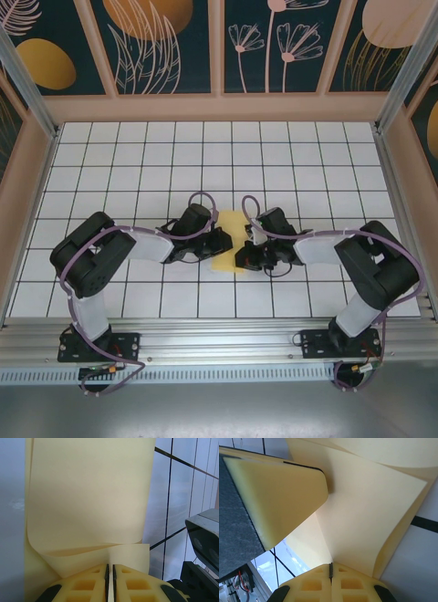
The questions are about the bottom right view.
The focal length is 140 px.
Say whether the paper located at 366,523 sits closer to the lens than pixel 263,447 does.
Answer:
Yes
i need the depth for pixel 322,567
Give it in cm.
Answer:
Pixel 322,567 sits 8.3 centimeters from the camera.
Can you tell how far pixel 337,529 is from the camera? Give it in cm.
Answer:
In camera coordinates, pixel 337,529 has a depth of 8.3 centimeters.
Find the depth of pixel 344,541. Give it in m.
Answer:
The distance between the lens and pixel 344,541 is 0.081 meters.
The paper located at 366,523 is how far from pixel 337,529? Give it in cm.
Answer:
The actual distance between pixel 337,529 and the paper located at 366,523 is close to 2.1 centimeters.
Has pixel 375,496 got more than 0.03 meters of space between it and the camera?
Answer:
Yes
